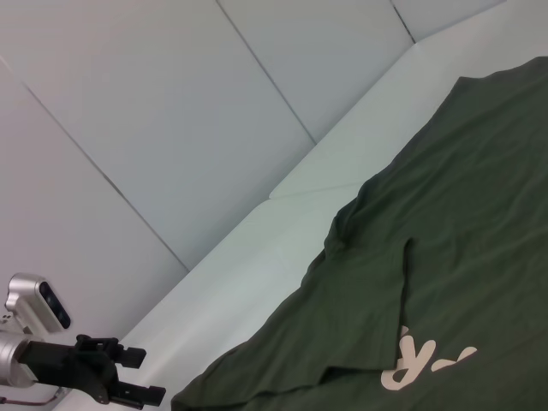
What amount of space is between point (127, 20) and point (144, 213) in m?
0.363

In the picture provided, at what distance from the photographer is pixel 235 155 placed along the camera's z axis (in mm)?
1090

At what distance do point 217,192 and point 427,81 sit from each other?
18.31 inches

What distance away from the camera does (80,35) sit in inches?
37.00

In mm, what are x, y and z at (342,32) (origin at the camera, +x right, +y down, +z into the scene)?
(147, -409, 1220)

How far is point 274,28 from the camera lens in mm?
1135

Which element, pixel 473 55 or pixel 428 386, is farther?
pixel 473 55

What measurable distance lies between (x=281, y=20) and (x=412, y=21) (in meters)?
0.353

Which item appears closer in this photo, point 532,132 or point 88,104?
point 532,132

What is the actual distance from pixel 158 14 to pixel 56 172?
1.184 ft

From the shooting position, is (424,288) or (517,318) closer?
(517,318)

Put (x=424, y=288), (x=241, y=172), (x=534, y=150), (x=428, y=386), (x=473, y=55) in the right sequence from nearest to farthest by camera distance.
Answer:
(x=428, y=386), (x=424, y=288), (x=534, y=150), (x=473, y=55), (x=241, y=172)

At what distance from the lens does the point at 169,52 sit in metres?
1.022

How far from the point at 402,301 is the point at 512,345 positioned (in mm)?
125

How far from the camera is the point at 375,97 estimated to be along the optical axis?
1144 millimetres

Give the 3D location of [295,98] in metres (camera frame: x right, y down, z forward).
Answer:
(0.037, -0.243, 1.161)

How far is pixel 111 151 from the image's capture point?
0.969m

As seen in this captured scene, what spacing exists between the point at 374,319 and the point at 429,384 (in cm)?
10.4

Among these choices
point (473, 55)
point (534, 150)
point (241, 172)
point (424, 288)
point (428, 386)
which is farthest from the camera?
point (241, 172)

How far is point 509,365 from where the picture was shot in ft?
1.123

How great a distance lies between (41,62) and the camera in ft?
2.976

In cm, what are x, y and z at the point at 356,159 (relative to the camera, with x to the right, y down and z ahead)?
(13.3, -8.2, 89.1)

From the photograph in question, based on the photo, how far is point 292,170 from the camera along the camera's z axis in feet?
3.573
